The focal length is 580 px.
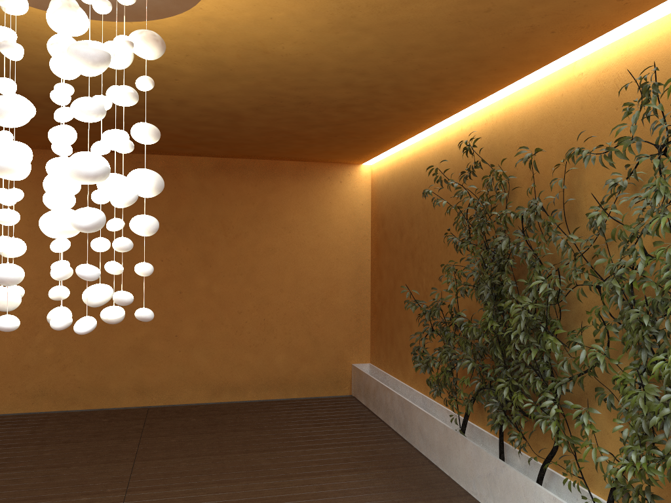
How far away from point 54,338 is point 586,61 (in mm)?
6085

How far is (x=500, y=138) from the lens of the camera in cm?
445

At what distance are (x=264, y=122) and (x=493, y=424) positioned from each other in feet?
10.5

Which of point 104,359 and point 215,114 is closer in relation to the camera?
point 215,114

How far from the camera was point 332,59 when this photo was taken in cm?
360

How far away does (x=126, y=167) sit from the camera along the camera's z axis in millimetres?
6876

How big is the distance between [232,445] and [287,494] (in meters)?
1.27

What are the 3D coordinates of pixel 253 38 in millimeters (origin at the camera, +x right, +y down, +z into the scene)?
(-456, -1193, 3250)

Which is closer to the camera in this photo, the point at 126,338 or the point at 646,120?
the point at 646,120

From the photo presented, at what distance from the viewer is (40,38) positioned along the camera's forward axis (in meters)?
3.27

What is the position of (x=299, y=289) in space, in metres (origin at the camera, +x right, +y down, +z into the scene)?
(-0.46, 0.48, 7.37)

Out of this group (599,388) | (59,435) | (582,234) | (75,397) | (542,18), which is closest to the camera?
(542,18)

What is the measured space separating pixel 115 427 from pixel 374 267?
3524mm

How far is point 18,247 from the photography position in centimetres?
234

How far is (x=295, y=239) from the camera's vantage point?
736 centimetres

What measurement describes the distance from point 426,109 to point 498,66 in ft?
3.68

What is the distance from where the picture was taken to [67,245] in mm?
2365

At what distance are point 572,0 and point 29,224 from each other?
6.08m

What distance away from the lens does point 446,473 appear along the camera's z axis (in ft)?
15.6

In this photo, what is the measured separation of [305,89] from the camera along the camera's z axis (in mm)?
4228

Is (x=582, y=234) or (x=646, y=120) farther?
(x=582, y=234)

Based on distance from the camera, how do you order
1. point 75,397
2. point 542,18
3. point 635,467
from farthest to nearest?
1. point 75,397
2. point 542,18
3. point 635,467

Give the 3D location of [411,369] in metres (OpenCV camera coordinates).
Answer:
(0.81, 1.26, 6.20)
